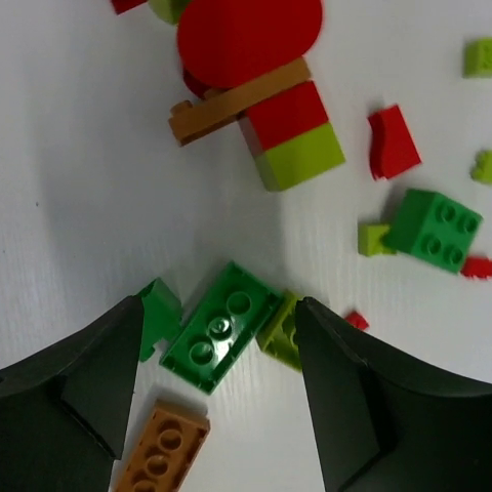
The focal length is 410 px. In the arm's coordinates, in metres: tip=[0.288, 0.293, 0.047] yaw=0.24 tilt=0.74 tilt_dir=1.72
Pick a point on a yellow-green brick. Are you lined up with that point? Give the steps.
Yellow-green brick: at (313, 153)
Going straight down, the gripper lands at: (210, 281)
Error right in the image: about 0.043 m
Error up in the image: about 0.059 m
Image right, in the arm's axes = (cos(yaw), sin(yaw)) = (cos(0.24), sin(0.24)) = (0.971, 0.238)
Image up, in the arm's axes = (-sin(yaw), cos(yaw)) = (-0.238, 0.971)
Move = error right * image right + error up * image up = 0.043 * (0.971, 0.238) + 0.059 * (-0.238, 0.971) = (0.028, 0.068) m
New position = tip + move = (0.288, 0.293) + (0.028, 0.068) = (0.316, 0.361) m
Length of the move = sqrt(0.028^2 + 0.068^2) = 0.074 m
Lined up (within 0.02 m)? 0.074 >= 0.02, so no
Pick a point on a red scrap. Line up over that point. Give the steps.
Red scrap: at (395, 156)
Going straight down, the gripper lands at: (210, 281)
Error right in the image: about 0.090 m
Error up in the image: about 0.060 m
Image right, in the arm's axes = (cos(yaw), sin(yaw)) = (cos(0.24), sin(0.24)) = (0.971, 0.238)
Image up, in the arm's axes = (-sin(yaw), cos(yaw)) = (-0.238, 0.971)
Move = error right * image right + error up * image up = 0.090 * (0.971, 0.238) + 0.060 * (-0.238, 0.971) = (0.073, 0.080) m
New position = tip + move = (0.288, 0.293) + (0.073, 0.080) = (0.361, 0.373) m
Length of the move = sqrt(0.073^2 + 0.080^2) = 0.108 m
Lined up before the move (within 0.02 m)? 0.108 >= 0.02, so no
